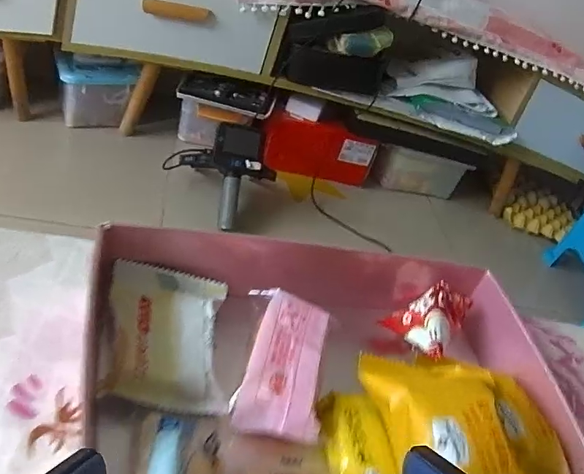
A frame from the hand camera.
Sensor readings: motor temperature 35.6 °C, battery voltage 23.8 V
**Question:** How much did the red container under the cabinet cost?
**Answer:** Can't tell from the photo

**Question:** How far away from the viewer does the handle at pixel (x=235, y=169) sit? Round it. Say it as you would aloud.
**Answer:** eighty-nine centimetres

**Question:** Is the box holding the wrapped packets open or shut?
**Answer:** Open

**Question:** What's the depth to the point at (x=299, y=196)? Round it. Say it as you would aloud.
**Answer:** one hundred seven centimetres

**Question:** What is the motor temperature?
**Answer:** 35.6 °C

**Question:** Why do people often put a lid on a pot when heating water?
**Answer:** A lid traps heat and steam, so the water boils faster.

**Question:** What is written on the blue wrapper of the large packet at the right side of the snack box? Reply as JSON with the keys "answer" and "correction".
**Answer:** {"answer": null, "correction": "The large packet at the right side of the snack box is yellow, not blue."}

